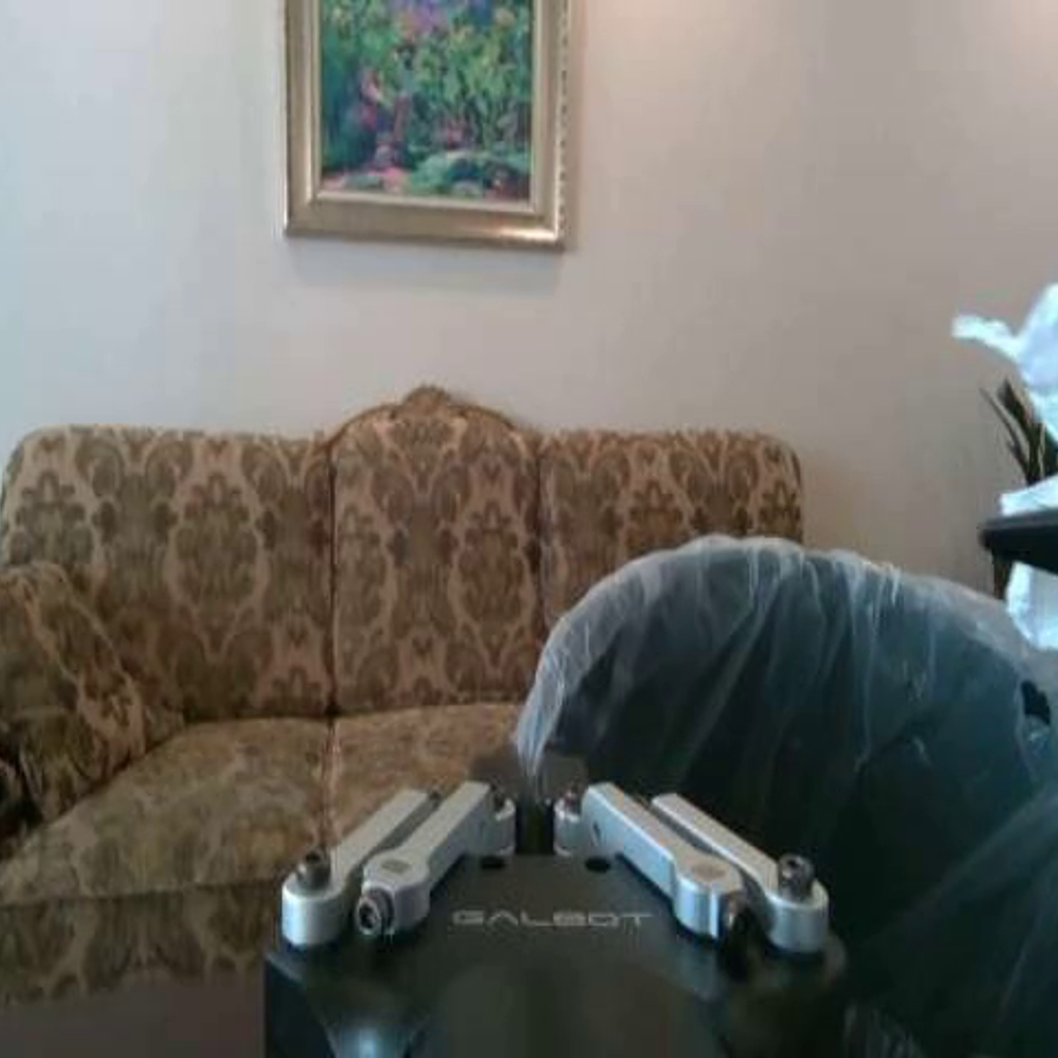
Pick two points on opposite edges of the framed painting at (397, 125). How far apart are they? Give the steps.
Real span ≈ 80.3 cm
Endpoints: (287, 125), (571, 125)
Apparent span = 571 - 287 = 284 px
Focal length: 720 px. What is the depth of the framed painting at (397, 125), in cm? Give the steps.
Distance from the camera = focal length · real span / apparent span = 720 · 80.3 / 284 = 203.6 cm
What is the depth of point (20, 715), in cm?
121.0
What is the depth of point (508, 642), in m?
1.80
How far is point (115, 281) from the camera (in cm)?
190.8
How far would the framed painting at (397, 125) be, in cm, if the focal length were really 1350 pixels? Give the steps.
Distance from the camera = focal length · real span / apparent span = 1350 · 80.3 / 284 = 381.7 cm
